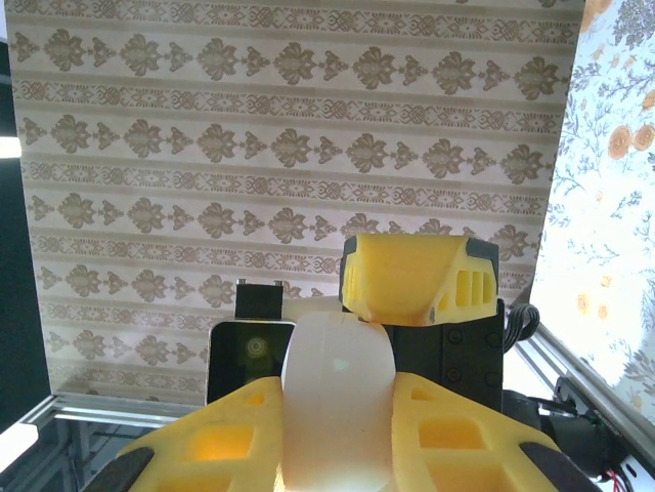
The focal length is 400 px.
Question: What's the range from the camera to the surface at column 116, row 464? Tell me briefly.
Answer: Maybe 5.9 centimetres.

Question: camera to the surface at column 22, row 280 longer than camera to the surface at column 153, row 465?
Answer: yes

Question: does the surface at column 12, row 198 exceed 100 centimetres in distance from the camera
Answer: yes

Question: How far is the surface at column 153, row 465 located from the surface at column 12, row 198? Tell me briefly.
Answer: Somewhere around 248.8 centimetres.

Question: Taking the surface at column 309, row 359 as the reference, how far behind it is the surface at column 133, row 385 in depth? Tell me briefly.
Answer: It's 76.1 centimetres deeper.

